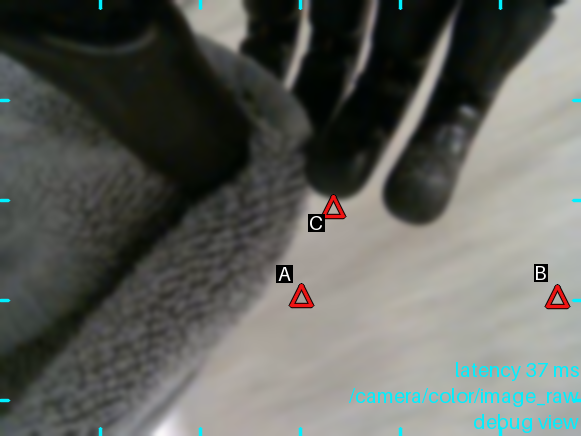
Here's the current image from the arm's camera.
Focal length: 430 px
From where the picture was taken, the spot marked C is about 591 mm away.
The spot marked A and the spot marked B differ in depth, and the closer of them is the spot marked B.
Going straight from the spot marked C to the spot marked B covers 283 mm.
